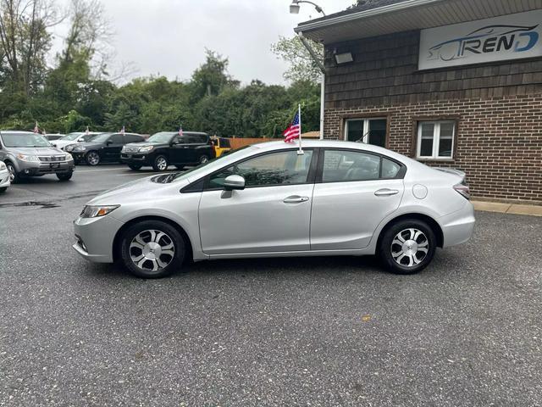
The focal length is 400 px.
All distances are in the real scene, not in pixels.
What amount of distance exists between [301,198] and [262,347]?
168cm

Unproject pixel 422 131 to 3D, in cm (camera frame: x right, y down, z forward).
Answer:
(365, -173, 954)

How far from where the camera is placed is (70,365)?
2.60 meters

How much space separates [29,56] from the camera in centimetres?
3559

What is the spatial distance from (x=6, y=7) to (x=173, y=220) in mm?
40917

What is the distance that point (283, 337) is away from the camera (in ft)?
9.75

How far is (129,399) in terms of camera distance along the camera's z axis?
2277mm

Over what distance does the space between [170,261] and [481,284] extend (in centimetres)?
318

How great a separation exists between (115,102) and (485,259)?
34.8 metres

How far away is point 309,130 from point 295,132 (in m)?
24.7

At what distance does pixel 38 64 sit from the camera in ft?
119

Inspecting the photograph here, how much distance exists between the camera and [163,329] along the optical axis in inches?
121

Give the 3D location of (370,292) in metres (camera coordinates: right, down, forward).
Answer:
(0.96, 0.85, 3.81)

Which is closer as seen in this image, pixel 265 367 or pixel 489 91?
pixel 265 367

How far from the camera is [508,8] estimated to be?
769 centimetres

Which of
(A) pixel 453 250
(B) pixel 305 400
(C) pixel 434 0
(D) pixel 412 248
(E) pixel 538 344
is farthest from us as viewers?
(C) pixel 434 0

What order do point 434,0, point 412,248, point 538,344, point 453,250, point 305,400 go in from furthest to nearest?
point 434,0, point 453,250, point 412,248, point 538,344, point 305,400

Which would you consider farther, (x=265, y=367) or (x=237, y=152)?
(x=237, y=152)

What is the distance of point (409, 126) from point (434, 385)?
8.02m

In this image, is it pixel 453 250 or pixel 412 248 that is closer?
pixel 412 248

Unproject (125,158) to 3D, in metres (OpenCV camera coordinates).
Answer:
(-5.73, -1.79, 15.61)

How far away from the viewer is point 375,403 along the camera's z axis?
2258 mm

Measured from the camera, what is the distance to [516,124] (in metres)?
8.24
